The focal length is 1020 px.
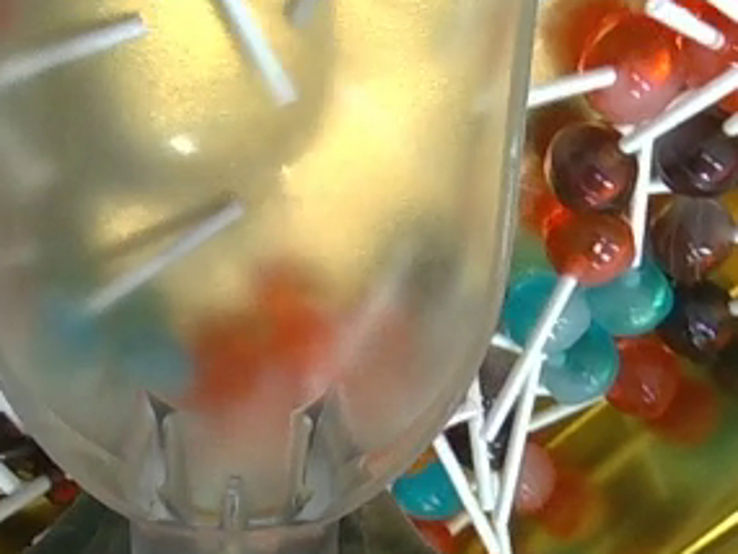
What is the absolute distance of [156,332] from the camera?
0.347 feet

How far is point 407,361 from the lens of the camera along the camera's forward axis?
0.371ft

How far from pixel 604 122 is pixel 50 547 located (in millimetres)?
103

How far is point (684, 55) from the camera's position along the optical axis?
151mm

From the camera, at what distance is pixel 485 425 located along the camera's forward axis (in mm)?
177

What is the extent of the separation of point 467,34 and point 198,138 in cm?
3.0

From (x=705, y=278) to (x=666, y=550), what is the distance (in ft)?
0.158

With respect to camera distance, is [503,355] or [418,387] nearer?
[418,387]

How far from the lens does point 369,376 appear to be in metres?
0.111

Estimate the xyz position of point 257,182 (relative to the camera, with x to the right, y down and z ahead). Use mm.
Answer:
(-12, -10, 106)

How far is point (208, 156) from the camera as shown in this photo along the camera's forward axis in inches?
4.10

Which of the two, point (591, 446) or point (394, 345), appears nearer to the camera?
point (394, 345)

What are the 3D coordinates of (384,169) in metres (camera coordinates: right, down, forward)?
(0.001, -0.011, 0.109)

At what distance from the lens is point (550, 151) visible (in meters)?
0.163

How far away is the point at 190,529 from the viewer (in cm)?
10.8

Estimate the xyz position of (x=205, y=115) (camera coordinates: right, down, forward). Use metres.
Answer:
(-0.017, -0.016, 0.104)

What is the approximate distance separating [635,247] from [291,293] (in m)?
0.082

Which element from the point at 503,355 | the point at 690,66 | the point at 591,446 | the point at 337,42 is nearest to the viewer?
the point at 337,42

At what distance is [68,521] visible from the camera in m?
0.111

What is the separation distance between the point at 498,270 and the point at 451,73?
0.92 inches

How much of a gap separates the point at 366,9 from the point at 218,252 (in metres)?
0.029

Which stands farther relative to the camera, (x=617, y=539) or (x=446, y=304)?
(x=617, y=539)

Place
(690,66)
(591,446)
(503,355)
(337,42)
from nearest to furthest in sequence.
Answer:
(337,42), (690,66), (503,355), (591,446)
